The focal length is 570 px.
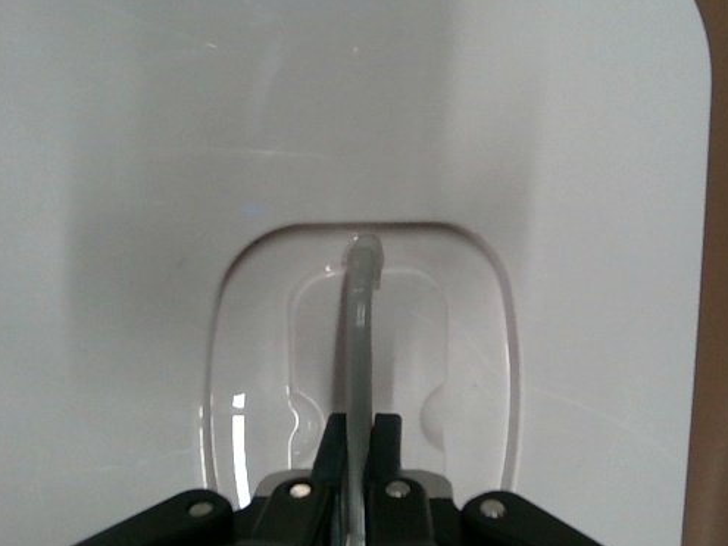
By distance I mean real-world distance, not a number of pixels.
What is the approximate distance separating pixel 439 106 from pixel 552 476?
4.87 inches

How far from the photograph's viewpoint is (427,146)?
0.167m

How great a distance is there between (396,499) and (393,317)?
0.226ft

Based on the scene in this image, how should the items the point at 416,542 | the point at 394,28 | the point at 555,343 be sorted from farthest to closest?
1. the point at 555,343
2. the point at 394,28
3. the point at 416,542

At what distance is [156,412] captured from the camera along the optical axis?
17.6 centimetres

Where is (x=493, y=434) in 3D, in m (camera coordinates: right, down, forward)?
(0.042, 0.053, 0.185)

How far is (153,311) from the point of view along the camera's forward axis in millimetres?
172

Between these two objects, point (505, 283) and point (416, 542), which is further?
point (505, 283)

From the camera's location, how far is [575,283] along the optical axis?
178 mm

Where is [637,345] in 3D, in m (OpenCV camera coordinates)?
(0.090, 0.024, 0.182)

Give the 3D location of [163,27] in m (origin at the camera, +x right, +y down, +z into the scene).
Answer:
(-0.054, -0.067, 0.155)

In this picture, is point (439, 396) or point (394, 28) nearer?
point (394, 28)

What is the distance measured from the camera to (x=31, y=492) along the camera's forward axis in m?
0.173

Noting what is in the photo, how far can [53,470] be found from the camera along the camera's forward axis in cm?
17.3

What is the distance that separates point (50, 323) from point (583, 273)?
0.160 metres

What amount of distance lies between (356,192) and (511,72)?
5.8 centimetres

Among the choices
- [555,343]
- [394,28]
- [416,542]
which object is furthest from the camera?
[555,343]

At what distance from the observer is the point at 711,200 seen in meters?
0.441

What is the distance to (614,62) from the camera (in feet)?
0.548

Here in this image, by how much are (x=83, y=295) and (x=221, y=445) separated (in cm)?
6.1

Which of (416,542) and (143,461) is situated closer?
(416,542)

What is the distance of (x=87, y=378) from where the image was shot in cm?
17.2

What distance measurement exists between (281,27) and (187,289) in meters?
0.080
